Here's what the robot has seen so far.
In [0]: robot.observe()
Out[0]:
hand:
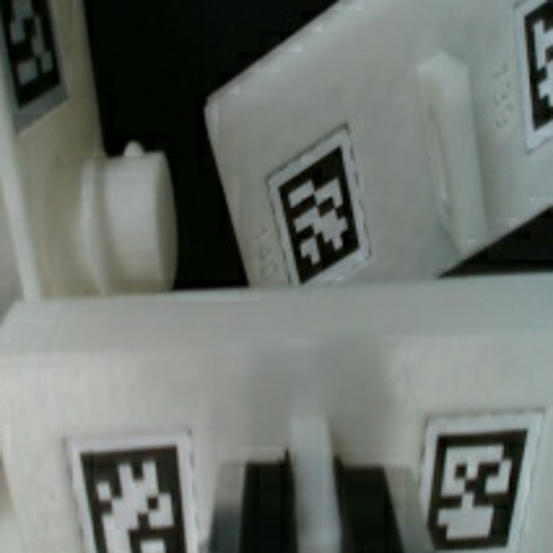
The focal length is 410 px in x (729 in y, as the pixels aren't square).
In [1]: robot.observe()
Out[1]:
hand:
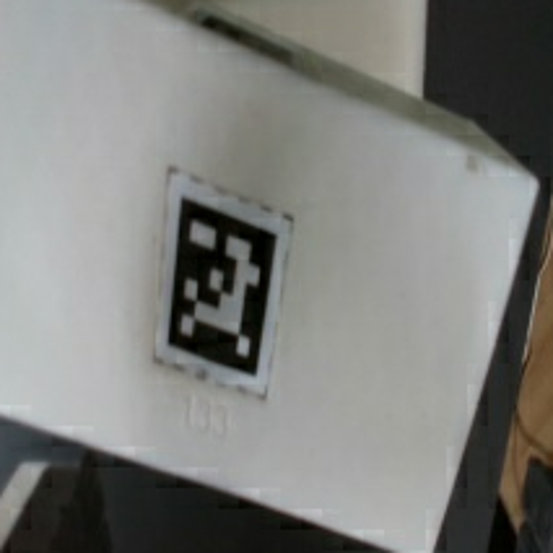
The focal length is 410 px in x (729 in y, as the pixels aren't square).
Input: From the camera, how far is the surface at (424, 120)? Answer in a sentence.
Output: The depth is 8.4 cm.
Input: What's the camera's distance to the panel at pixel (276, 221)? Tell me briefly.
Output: Estimated at 8.2 cm.
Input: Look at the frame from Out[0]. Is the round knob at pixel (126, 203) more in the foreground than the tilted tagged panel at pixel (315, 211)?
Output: Yes.
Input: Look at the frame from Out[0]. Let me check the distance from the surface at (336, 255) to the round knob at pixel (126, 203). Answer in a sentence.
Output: I'd say 6.3 cm.
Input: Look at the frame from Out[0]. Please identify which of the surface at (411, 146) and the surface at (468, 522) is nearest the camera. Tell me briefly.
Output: The surface at (468, 522), I think.
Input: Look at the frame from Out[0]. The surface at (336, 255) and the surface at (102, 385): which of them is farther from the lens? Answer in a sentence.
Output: I'd go with the surface at (336, 255).
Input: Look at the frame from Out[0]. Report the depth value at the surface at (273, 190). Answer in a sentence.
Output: Its depth is about 12.4 cm.
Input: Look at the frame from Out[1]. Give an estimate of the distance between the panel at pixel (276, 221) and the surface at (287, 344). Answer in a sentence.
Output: They're about 1.6 cm apart.
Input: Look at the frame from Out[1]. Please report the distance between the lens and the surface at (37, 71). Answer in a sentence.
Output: The depth is 7.6 cm.
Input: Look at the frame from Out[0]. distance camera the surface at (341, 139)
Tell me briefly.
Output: Approximately 12.1 cm.
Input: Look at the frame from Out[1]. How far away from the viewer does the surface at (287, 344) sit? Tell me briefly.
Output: Somewhere near 8.9 cm.
